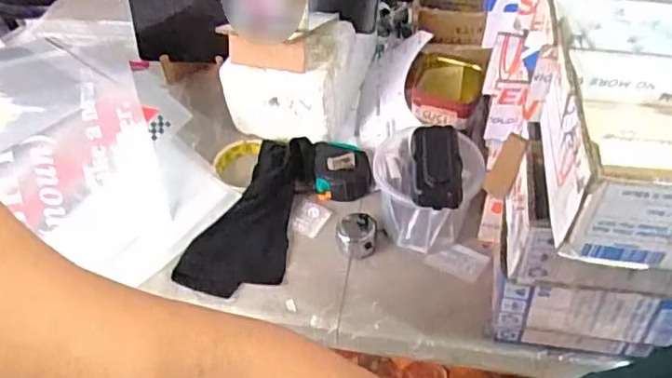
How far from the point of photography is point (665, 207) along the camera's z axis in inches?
13.87

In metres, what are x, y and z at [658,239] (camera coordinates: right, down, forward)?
(0.195, 0.031, 0.375)

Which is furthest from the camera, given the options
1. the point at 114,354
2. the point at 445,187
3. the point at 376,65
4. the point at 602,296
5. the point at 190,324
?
the point at 376,65

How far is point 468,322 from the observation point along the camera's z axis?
64.8cm

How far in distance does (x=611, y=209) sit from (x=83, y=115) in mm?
589

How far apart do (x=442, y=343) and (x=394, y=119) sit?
307mm

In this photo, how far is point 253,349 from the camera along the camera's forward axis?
0.370 meters

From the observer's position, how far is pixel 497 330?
24.48 inches

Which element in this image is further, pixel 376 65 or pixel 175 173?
pixel 376 65

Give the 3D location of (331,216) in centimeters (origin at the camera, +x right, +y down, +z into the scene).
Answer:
(-0.5, 3.3, 75.5)

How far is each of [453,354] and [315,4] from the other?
20.64 inches

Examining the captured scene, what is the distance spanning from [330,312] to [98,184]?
12.26 inches

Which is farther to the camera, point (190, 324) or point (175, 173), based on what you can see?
point (175, 173)

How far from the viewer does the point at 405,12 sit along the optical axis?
1.026 m

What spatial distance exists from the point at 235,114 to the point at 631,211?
0.590 metres

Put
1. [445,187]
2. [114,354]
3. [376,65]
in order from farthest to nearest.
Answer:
[376,65] > [445,187] > [114,354]

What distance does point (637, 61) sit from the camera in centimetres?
43.4

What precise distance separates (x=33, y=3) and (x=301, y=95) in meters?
0.766

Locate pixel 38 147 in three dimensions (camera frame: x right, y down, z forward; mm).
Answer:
(-335, -47, 700)

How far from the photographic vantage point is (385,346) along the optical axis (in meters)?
0.660

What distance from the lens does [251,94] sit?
82.0cm

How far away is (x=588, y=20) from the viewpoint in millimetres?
465
